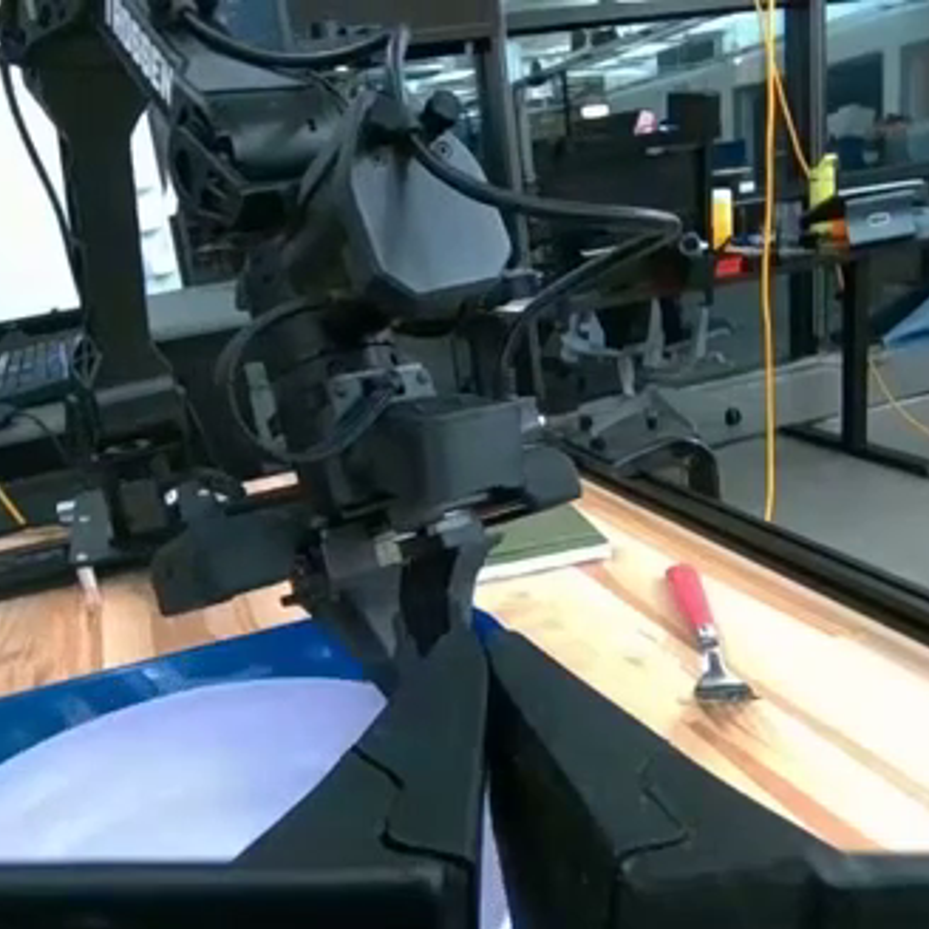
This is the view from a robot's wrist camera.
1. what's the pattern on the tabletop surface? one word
Woodgrain
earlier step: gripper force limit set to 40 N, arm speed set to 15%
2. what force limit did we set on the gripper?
The gripper force limit was set to 40 N.
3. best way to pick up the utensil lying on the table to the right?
Grip it around the middle of its red handle and lift it straight up, keeping clear of the metal end.
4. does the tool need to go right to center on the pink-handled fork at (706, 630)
Yes
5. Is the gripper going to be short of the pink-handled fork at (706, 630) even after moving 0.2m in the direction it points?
Yes
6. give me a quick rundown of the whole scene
A black robot arm with cables hangs over a wooden table, with dark gripper jaws in the foreground. On the table there's a blue-rimmed item with a pale center, a green flat item like a book, and a red-handled metal utensil. Behind it are glass panels, an orange cable hanging down, and an office or lab area.
